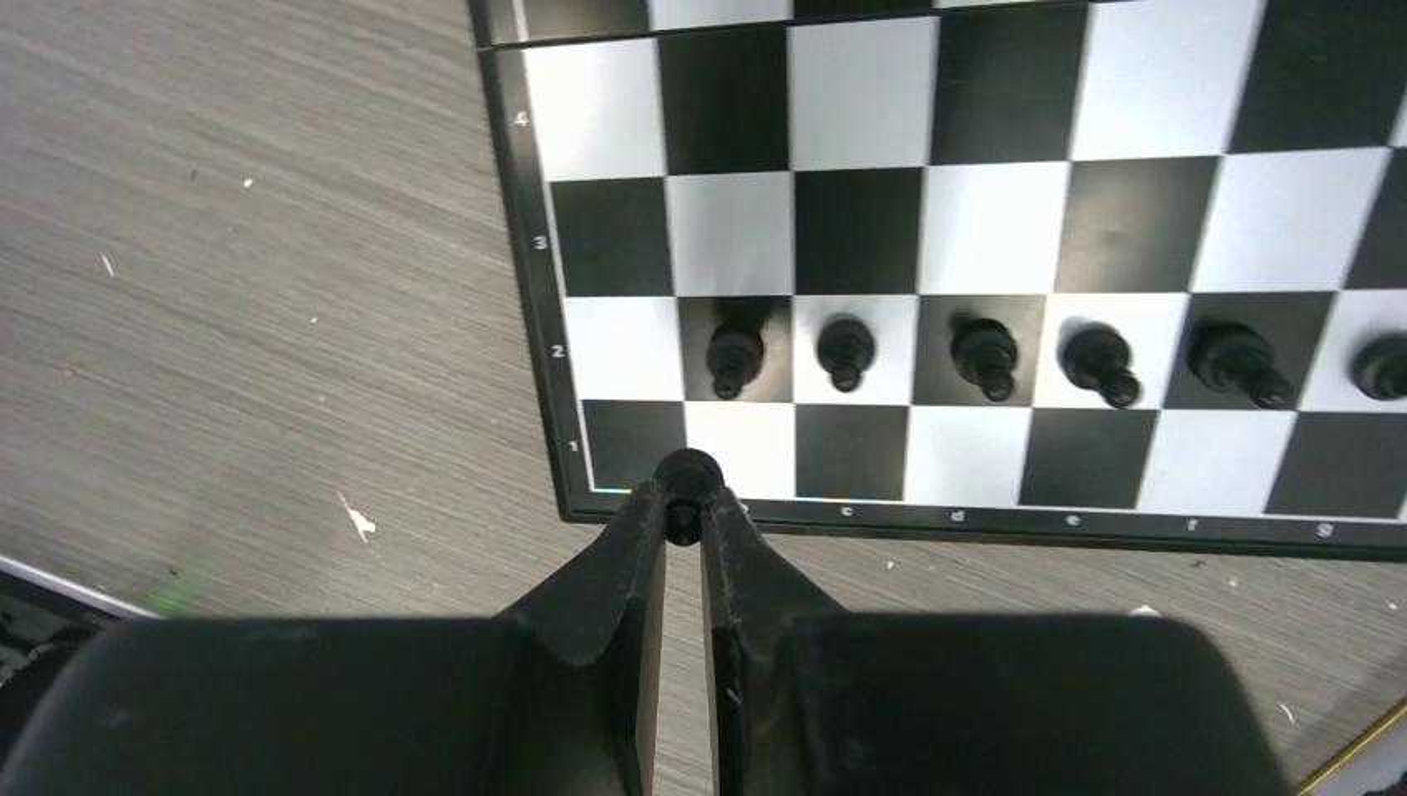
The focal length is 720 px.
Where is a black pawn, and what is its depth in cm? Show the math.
Pixel: (1097, 355)
Edges: (1084, 389), (1127, 345)
Apparent size = √((1127 − 1084)² + (389 − 345)²) = 62 px
Actual size ≈ 1.4 cm
Distance from the camera = focal length × actual size / apparent size = 720 × 1.4 / 62 = 16.3 cm
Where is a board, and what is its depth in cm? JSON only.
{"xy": [1042, 166], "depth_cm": 16.4}
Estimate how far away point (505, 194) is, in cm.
19.2
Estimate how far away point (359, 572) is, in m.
0.289
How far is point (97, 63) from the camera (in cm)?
20.9
